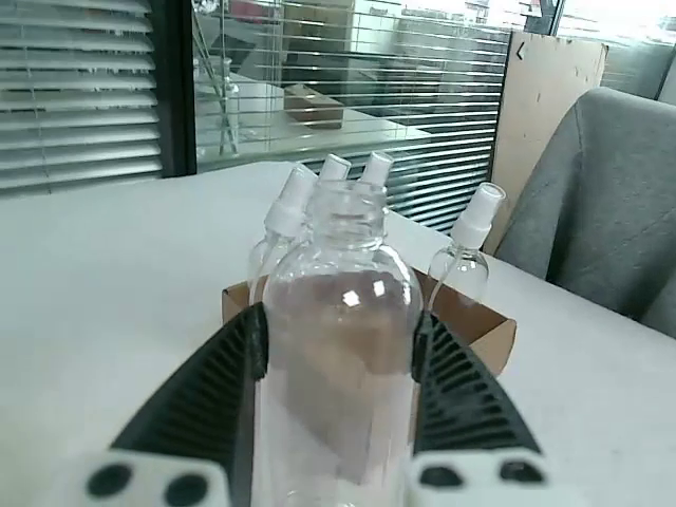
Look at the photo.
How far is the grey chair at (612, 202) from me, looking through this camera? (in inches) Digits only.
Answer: 19
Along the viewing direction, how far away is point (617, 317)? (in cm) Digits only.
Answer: 46
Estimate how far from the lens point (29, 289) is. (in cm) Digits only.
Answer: 40
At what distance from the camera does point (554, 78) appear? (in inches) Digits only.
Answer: 40
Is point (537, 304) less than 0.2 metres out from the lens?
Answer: No
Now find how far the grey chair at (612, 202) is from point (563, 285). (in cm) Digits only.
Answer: 11
